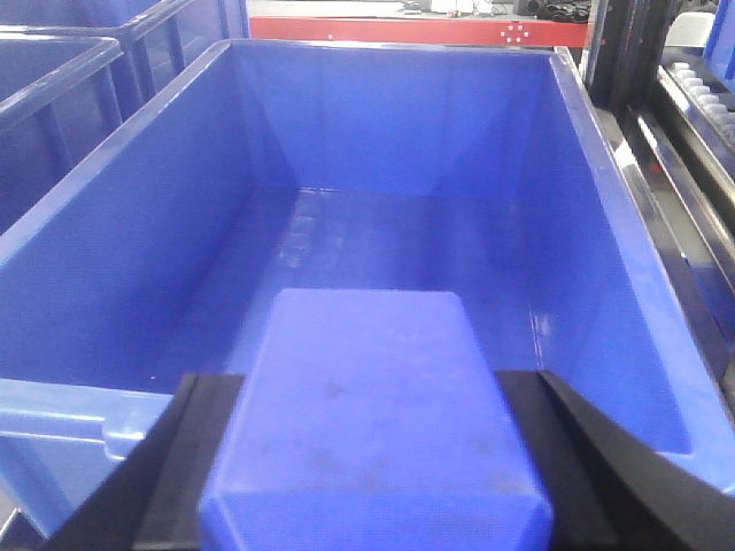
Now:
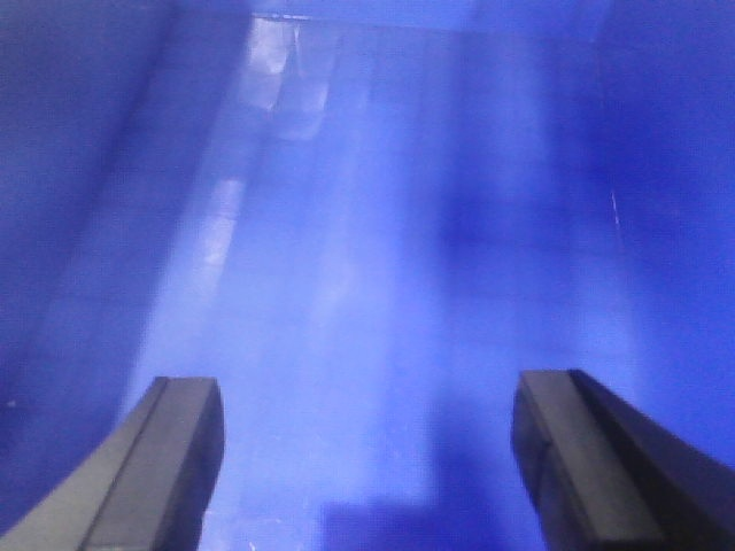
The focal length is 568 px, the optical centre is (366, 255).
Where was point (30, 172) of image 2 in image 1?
[180, 249]
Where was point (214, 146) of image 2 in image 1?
[275, 253]
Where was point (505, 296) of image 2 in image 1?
hidden
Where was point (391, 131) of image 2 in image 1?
[386, 246]
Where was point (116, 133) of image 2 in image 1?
[217, 244]
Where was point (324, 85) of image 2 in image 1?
[344, 223]
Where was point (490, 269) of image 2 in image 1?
hidden
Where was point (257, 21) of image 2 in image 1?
[303, 191]
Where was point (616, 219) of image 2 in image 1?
[527, 290]
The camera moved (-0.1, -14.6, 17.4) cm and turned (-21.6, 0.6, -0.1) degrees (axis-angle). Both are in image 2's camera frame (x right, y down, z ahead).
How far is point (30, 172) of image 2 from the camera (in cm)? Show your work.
Match in image 1: (180, 249)
Lens distortion: small
With the camera's turn undone = (180, 249) rotated by (21.6, -0.6, 0.1) degrees = (158, 22)
Shift in y = 22 - 172 = -150 px
Pixels from centre = 22 - 255 = -233 px
Depth = (focal length × move down - pixels from centre × move ahead) / shift = (568 × (-14.6) - (-233) × 17.4) / (-150) = (-8292.8 - (-4054.2)) / (-150) = -4238.6 / (-150) = 28.3 cm
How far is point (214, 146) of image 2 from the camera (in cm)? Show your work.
Match in image 1: (275, 253)
Lens distortion: small
With the camera's turn undone = (275, 253) rotated by (21.6, -0.6, 0.1) degrees = (262, 27)
Shift in y = 27 - 146 = -119 px
Pixels from centre = 27 - 255 = -228 px
Depth = (focal length × move down - pixels from centre × move ahead) / shift = (568 × (-14.6) - (-228) × 17.4) / (-119) = (-8292.8 - (-3967.2)) / (-119) = -4325.6 / (-119) = 36.3 cm
